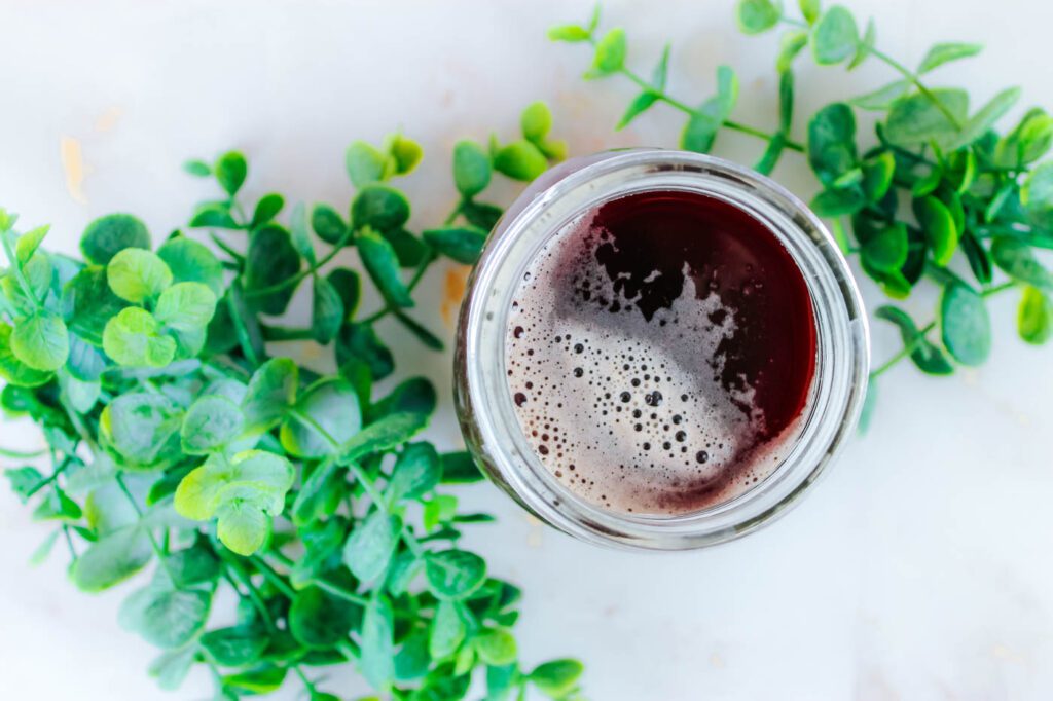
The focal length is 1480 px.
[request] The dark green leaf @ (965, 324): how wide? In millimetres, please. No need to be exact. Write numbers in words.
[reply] Twelve millimetres.
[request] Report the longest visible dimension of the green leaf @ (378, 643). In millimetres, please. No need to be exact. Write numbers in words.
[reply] Twenty-one millimetres.
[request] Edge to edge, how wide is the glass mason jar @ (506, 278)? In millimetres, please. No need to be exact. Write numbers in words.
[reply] Eighty-five millimetres.
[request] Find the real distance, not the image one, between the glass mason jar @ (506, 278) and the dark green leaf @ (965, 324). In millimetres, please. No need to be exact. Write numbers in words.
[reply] One hundred twelve millimetres.
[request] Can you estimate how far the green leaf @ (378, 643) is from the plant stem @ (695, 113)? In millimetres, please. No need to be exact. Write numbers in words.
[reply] One hundred forty-two millimetres.
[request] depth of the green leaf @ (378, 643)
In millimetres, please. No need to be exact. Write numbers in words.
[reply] Three hundred twenty-seven millimetres.
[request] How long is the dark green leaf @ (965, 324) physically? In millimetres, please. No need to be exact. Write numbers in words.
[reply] Twenty millimetres.
